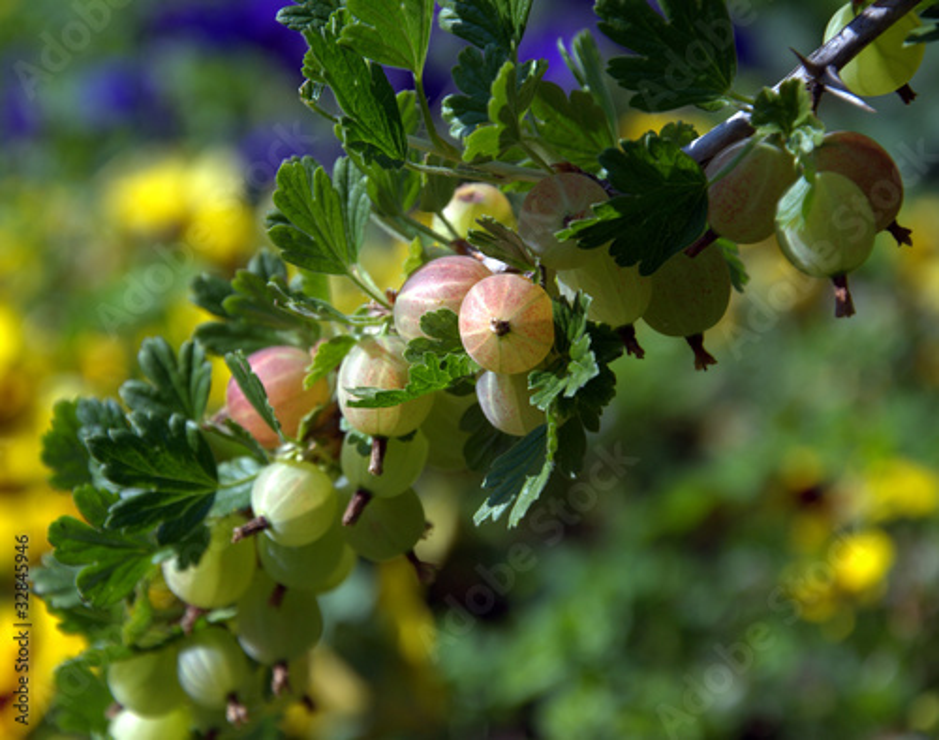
Question: Depth reading at the ripening gooseberry at [827, 230]? A rough figure will do. Answer in a sentence.
Answer: The ripening gooseberry at [827, 230] sits about 23cm away.

Question: Which one is closer up, point [643, 42] or point [292, 414]? Answer in a sentence.
Answer: The closer one is point [643, 42].

Question: distance camera point [718, 19]
A rough figure will do. Tell me briefly.
Answer: About 23cm.

Question: Tell me the distance from the viewpoint to the cluster of gooseberry at [425, 431]. A rough figure will do. Tell me briefly.
Answer: 28cm.

Question: Estimate depth: point [70, 532]. A rough figure will do. Tell me briefly.
Answer: Maybe 27cm.

